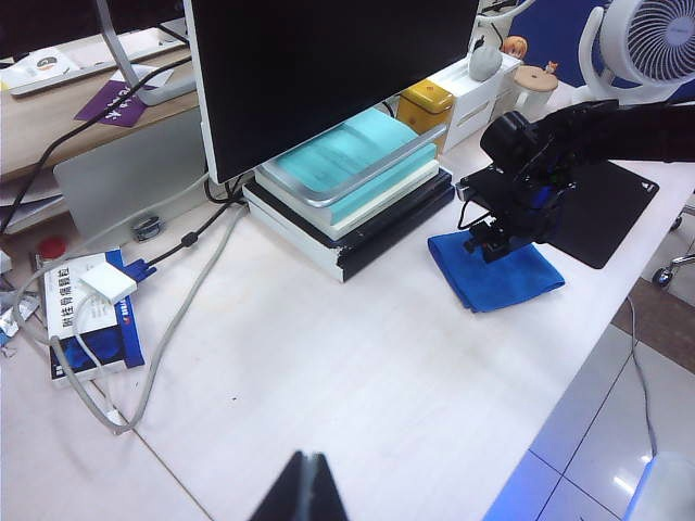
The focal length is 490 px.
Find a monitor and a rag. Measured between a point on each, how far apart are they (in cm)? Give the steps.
Monitor: at (325, 77), depth ≈ 61.1 cm
Rag: at (497, 271), depth ≈ 76.0 cm
Difference in the image plane ≈ 35.4 cm
Depth difference = 76.0 - 61.1 = 14.9 cm
Distance = √(difference in the image plane² + depth difference²) = √(35.4² + 14.9²) = 38.4 cm
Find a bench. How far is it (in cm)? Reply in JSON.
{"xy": [358, 369], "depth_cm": 62.9}
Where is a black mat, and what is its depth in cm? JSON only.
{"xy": [608, 212], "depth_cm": 89.8}
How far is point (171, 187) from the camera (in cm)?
74.4
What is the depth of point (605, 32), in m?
0.902
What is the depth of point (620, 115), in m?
0.474
